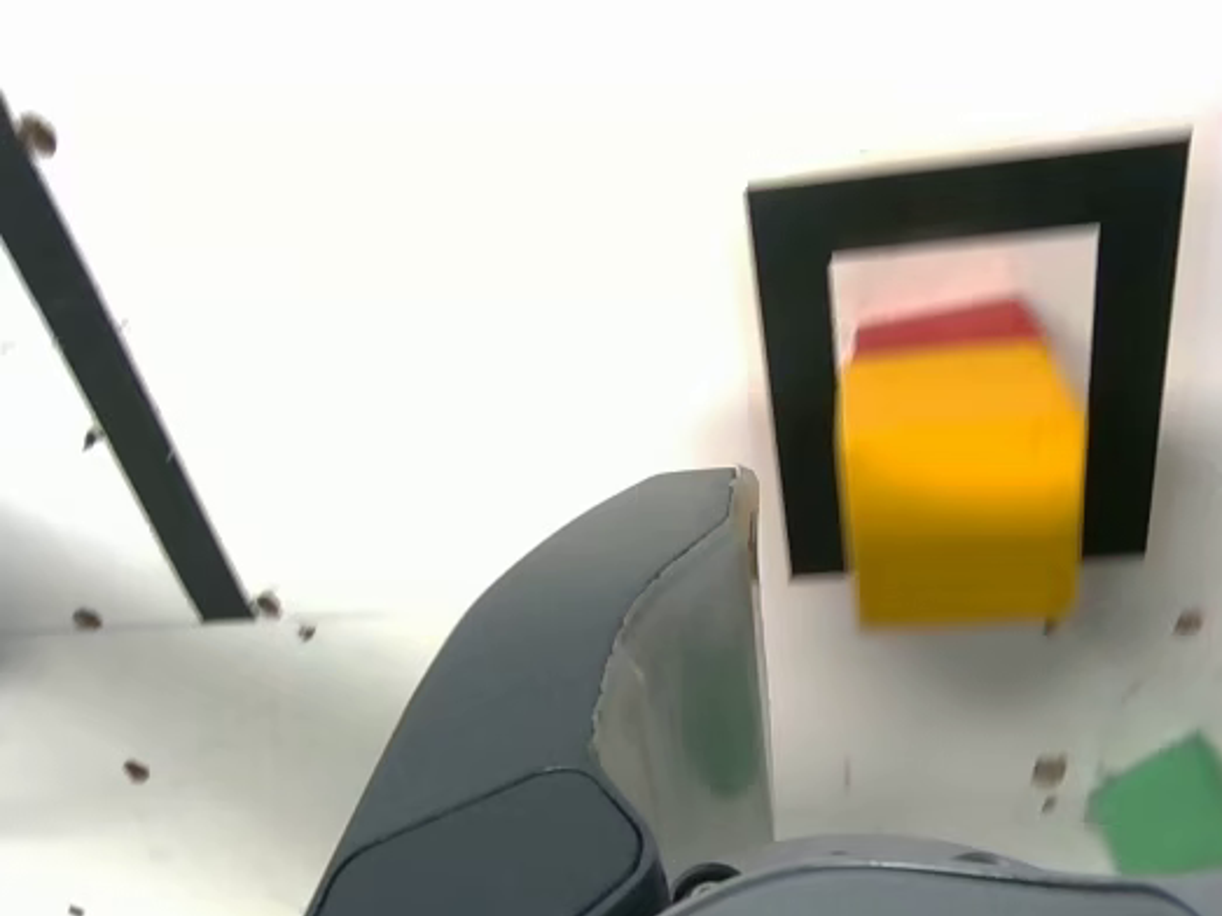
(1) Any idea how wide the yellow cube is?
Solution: approximately 4.1 centimetres
